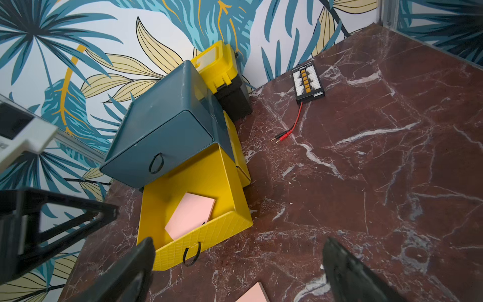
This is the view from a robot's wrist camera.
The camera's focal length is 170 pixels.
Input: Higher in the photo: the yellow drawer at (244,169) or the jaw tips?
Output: The yellow drawer at (244,169).
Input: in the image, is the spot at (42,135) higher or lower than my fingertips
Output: Higher.
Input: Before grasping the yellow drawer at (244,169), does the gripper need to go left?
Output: No.
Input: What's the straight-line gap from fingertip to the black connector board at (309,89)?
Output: 44.1 centimetres.
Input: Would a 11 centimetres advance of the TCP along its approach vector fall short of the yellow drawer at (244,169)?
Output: Yes.
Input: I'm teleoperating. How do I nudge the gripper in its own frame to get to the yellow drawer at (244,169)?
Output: 1.3 centimetres right / 11.8 centimetres down / 25.6 centimetres forward.
